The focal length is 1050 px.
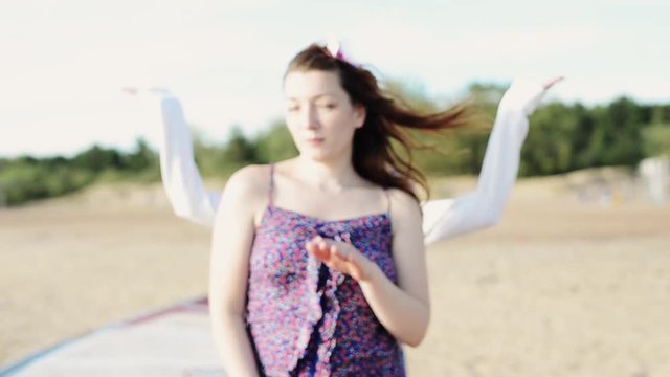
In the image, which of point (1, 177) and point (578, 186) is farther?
point (1, 177)

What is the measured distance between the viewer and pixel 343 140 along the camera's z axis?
223 centimetres

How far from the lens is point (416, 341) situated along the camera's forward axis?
2227 millimetres

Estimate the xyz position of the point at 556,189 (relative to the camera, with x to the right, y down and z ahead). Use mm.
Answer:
(7975, 19, 38000)

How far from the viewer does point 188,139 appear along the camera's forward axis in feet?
9.14

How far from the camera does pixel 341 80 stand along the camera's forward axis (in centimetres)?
223

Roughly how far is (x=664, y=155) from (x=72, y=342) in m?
44.7

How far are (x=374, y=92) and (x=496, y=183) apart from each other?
57 centimetres

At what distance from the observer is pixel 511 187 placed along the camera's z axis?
2760 mm

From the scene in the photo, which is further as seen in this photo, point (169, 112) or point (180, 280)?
point (180, 280)

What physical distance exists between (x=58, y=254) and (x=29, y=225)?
1028 centimetres

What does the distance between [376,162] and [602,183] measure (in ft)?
126

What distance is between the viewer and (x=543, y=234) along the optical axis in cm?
2027

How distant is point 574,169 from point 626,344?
131 ft

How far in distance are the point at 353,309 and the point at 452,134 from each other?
32.4 inches

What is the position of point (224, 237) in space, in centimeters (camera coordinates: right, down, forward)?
(-23, 10, 218)

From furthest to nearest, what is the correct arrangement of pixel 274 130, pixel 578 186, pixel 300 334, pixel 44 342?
pixel 274 130 > pixel 578 186 > pixel 44 342 > pixel 300 334

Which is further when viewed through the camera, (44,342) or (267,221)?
(44,342)

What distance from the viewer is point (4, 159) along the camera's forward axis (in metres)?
53.2

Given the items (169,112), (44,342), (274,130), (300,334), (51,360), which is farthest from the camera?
(274,130)

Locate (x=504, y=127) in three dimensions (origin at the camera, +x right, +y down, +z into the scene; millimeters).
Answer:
(445, -161, 2777)

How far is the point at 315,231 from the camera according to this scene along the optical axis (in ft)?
6.97

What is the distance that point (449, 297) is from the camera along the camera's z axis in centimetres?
1152
